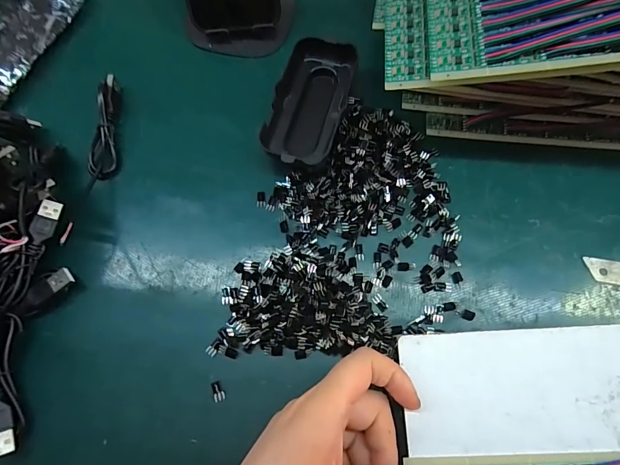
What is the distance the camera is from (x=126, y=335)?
0.258 m

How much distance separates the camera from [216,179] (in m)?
0.292

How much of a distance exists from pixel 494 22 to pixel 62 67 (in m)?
0.341

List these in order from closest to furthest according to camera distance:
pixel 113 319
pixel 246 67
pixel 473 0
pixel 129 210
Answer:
pixel 473 0 → pixel 113 319 → pixel 129 210 → pixel 246 67

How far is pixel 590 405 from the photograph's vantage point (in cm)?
19.7

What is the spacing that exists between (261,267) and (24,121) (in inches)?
8.25

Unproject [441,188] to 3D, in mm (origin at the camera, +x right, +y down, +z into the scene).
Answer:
(100, -33, 278)

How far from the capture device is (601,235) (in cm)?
26.2

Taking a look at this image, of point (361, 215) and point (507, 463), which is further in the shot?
point (361, 215)

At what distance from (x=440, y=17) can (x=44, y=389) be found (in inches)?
13.36

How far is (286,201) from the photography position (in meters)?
0.278

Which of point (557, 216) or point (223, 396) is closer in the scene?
point (223, 396)

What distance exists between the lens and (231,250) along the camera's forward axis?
0.894 ft

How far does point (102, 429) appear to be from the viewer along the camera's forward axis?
23.7 centimetres

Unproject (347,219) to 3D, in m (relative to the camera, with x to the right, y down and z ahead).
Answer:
(0.028, -0.009, 0.274)

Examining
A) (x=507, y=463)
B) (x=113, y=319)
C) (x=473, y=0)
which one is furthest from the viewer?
(x=113, y=319)

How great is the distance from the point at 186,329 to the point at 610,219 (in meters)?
0.314

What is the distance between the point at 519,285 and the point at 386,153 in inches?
5.30

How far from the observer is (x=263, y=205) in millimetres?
284

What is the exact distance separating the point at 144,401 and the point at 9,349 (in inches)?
3.54

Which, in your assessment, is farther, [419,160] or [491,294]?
[419,160]

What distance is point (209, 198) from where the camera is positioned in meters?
0.287

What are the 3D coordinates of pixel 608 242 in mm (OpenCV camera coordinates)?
(217, 7, 260)
